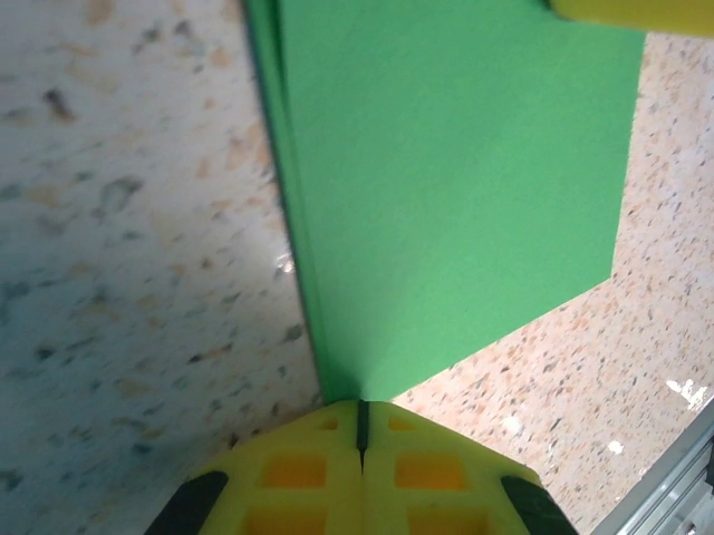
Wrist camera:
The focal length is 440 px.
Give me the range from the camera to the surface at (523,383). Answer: approx. 12.6 centimetres
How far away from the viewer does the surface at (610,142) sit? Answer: approx. 11.1 centimetres
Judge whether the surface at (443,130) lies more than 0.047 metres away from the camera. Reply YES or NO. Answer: YES
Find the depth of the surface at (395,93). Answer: approx. 7.4 centimetres
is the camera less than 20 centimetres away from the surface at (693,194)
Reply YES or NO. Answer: YES
